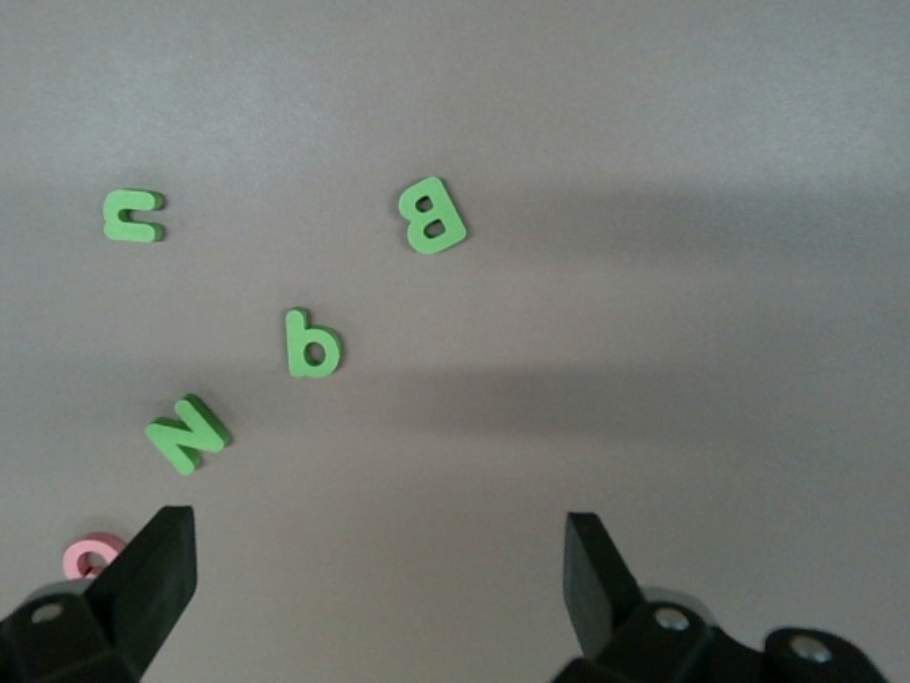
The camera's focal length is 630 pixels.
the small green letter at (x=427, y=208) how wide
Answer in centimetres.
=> 2.2 centimetres
